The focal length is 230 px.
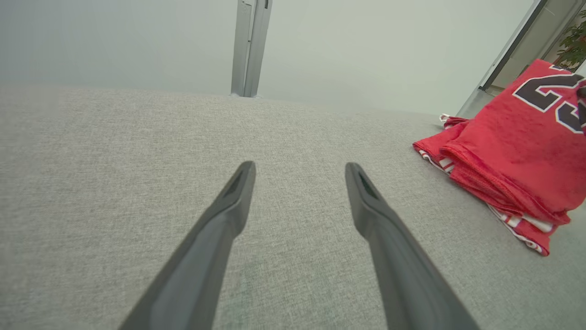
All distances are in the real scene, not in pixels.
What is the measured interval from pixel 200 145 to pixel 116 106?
4.77 inches

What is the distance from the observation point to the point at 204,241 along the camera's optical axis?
66 millimetres

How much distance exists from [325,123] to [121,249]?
0.902 feet

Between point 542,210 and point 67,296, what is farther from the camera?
point 542,210

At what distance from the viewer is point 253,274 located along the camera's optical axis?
138 millimetres

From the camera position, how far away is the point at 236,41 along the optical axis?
1.838ft

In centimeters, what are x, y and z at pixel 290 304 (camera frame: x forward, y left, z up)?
(13.0, 0.2, -8.9)

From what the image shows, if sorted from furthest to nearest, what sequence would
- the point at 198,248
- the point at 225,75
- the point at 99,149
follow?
the point at 225,75, the point at 99,149, the point at 198,248

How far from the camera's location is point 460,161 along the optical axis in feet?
0.900

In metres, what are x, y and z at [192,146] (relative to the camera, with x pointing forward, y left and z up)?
(0.216, 0.098, 0.009)

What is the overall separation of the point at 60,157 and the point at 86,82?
48.6 centimetres

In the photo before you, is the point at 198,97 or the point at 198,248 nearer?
the point at 198,248

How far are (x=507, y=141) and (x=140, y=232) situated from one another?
39.3 cm

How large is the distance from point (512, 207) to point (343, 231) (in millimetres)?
218

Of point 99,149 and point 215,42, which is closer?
point 99,149

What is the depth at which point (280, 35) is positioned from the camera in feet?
1.916

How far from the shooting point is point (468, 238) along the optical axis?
0.698 feet

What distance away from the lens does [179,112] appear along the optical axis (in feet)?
0.859

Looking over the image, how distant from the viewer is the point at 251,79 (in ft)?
2.087

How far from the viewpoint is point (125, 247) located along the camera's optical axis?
0.131 m

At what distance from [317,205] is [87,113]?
0.825ft

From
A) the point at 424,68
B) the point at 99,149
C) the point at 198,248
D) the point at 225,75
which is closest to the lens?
the point at 198,248

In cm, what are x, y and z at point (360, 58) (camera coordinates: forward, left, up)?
(70.2, -21.2, 30.6)
